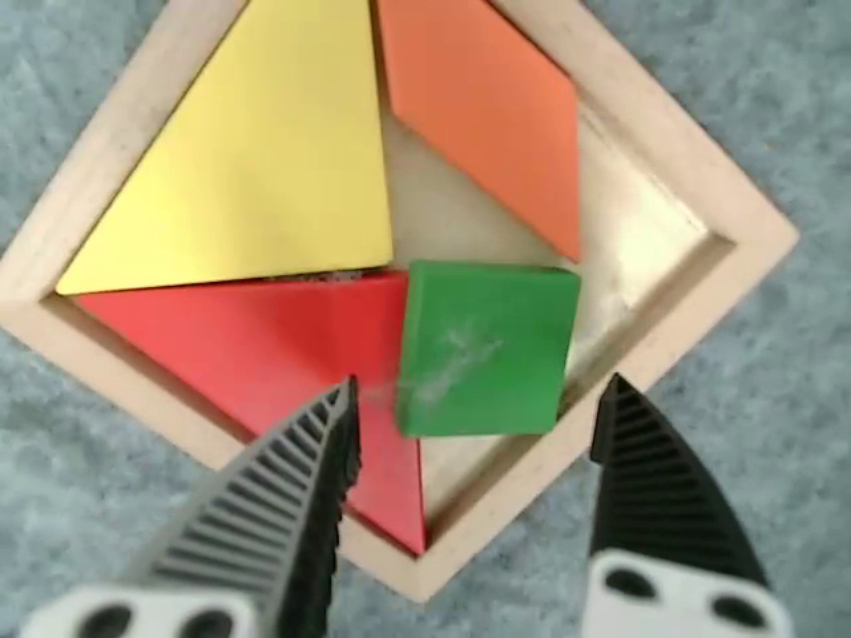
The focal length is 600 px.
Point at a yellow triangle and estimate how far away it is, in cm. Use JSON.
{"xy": [254, 160], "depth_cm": 11.7}
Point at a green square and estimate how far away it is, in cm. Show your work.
Pixel: (486, 348)
Edge pixels: (478, 435), (495, 264)
Span in the image = sqrt((495 - 478)**2 + (435 - 264)**2) = 172 px
Real span ~ 3.8 cm
Distance from the camera = focal length * real span / span in the image = 600 * 3.8 / 172 = 13.3 cm
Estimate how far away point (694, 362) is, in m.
0.13
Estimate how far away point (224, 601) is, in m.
0.07
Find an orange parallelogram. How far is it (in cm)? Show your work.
Pixel: (486, 114)
Edge pixels: (451, 162), (542, 54)
Span in the image = sqrt((542 - 451)**2 + (162 - 54)**2) = 141 px
Real span ~ 2.6 cm
Distance from the camera = focal length * real span / span in the image = 600 * 2.6 / 141 = 11.1 cm
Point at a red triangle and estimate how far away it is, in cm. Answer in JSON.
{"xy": [254, 348], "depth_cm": 13.0}
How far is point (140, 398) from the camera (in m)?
0.13
